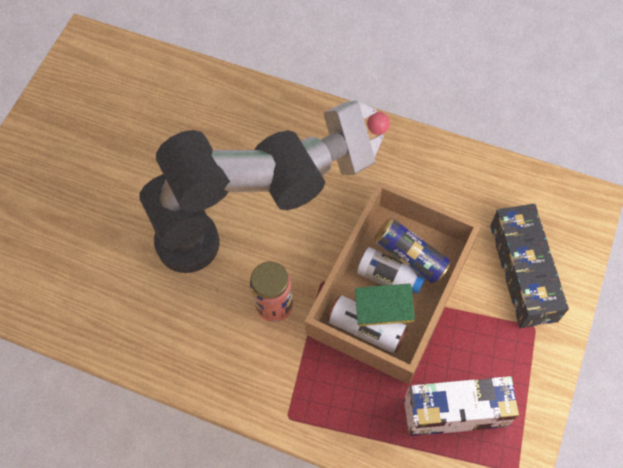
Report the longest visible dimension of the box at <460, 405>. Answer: 0.6 ft
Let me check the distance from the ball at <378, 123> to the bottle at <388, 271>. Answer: 0.9 ft
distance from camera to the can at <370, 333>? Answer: 4.4 ft
